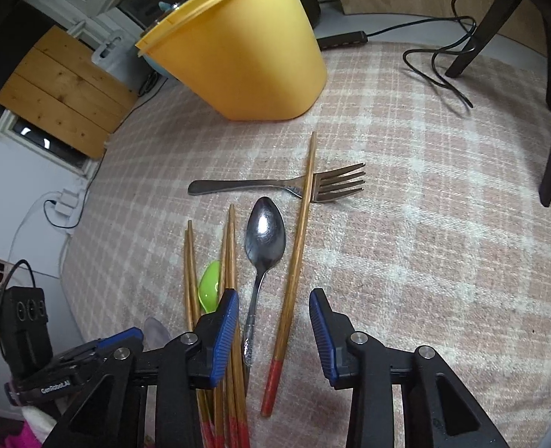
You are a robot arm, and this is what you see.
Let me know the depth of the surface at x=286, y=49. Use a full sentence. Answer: In camera coordinates, the surface at x=286, y=49 has a depth of 137 millimetres.
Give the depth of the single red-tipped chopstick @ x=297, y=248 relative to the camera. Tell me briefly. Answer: The depth of the single red-tipped chopstick @ x=297, y=248 is 154 millimetres.
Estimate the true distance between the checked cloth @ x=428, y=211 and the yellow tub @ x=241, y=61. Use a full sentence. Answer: Taking depth into account, the checked cloth @ x=428, y=211 and the yellow tub @ x=241, y=61 are 165 millimetres apart.
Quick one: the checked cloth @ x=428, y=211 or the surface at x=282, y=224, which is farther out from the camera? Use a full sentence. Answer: Looking at the surface at x=282, y=224 and the checked cloth @ x=428, y=211, the one further back is the surface at x=282, y=224.
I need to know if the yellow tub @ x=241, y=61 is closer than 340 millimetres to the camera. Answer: Yes
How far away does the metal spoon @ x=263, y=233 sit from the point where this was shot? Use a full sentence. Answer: Measured from the camera, the metal spoon @ x=263, y=233 is 157 millimetres away.
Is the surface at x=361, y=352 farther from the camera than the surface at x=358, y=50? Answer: No
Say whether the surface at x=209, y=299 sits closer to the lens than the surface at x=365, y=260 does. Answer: No
